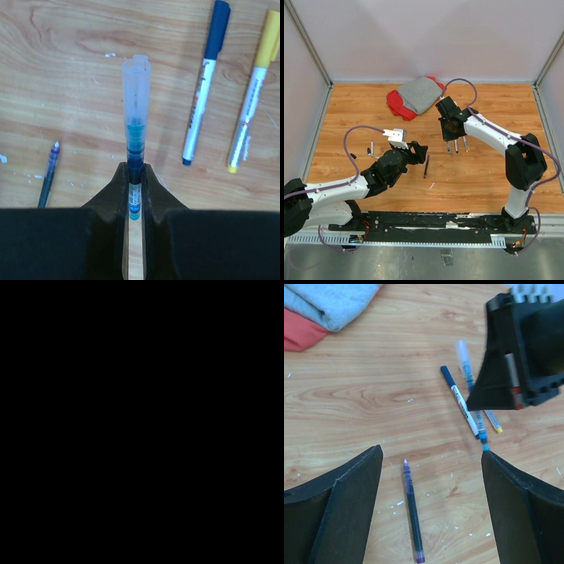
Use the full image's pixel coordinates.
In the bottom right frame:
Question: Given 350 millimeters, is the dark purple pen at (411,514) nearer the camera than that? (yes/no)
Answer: Yes.

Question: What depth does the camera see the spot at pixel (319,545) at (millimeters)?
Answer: About 72 millimeters.

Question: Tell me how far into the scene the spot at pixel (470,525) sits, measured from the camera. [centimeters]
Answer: About 29.3 centimeters.

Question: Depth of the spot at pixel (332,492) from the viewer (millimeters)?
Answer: About 81 millimeters.

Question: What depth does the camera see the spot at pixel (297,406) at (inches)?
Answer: About 11.3 inches.

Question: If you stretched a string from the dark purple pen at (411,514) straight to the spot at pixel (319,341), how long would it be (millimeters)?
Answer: About 278 millimeters.

